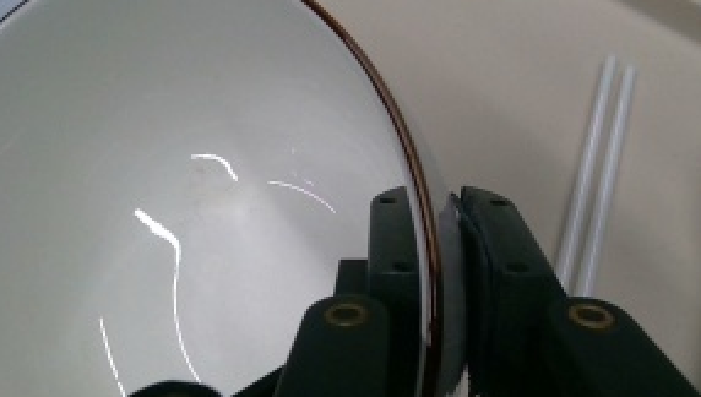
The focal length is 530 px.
| depth reading for point (415, 94) | 21 centimeters |
| measured depth of point (518, 278) | 8 centimeters |
| point (15, 275) range from camera | 18 centimeters |
| farther target (point (437, 101), point (322, 383)) | point (437, 101) |
| Euclidean distance point (415, 94) to point (437, 101) | 1 centimeter |
| farther from viewpoint point (464, 332) vs point (523, 123) | point (523, 123) |
| direct distance point (464, 332)–point (523, 123) | 13 centimeters |
| distance from point (322, 383) to point (518, 278) | 3 centimeters |
